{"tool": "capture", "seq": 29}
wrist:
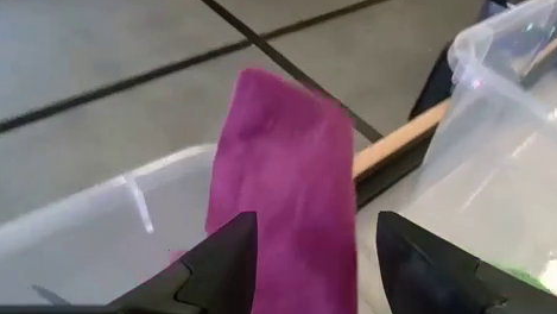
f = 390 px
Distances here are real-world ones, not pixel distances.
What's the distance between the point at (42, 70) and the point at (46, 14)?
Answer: 1.6 ft
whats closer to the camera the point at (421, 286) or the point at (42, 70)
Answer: the point at (421, 286)
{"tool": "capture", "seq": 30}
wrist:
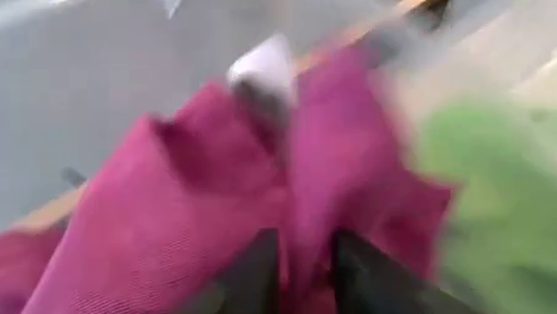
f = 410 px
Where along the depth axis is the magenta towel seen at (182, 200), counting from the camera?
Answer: 0.3 ft
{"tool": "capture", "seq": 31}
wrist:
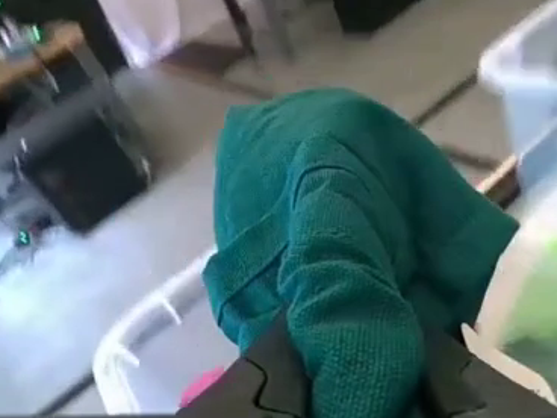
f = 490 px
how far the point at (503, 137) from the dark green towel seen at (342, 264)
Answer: 6.7 ft
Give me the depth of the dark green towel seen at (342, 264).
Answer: 0.3 ft
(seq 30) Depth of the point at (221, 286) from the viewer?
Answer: 0.2 ft
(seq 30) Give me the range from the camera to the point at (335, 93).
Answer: 0.4 ft
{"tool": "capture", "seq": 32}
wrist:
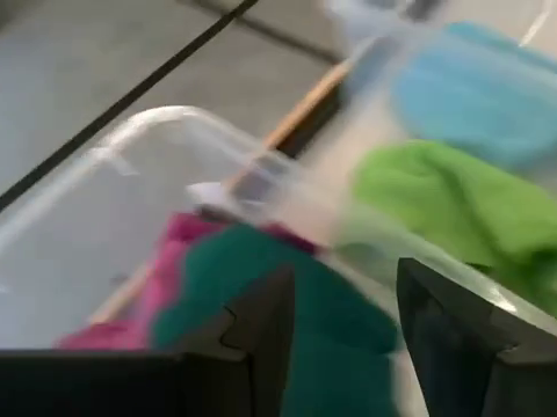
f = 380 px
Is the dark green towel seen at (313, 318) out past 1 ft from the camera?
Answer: no
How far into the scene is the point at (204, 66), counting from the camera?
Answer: 5.9 ft
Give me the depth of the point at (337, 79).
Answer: 1.3 ft
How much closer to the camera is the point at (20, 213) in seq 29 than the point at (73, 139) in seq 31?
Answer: 4.6 ft
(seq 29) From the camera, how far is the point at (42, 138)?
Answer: 4.9 ft
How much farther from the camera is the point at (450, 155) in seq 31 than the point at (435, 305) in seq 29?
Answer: 6.2 ft
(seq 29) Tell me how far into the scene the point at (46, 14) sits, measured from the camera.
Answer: 6.7 ft
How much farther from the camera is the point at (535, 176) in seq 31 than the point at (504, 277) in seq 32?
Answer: 0.4 ft
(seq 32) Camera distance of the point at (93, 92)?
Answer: 6.1 ft
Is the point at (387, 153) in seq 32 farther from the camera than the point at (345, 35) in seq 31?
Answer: no
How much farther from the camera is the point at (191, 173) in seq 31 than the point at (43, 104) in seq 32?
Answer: 3.0 ft
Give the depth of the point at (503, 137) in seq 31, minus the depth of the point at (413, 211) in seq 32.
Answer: 5.3 ft
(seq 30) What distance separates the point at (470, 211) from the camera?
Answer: 0.8 ft
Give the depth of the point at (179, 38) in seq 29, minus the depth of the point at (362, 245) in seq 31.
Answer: 6.2 ft
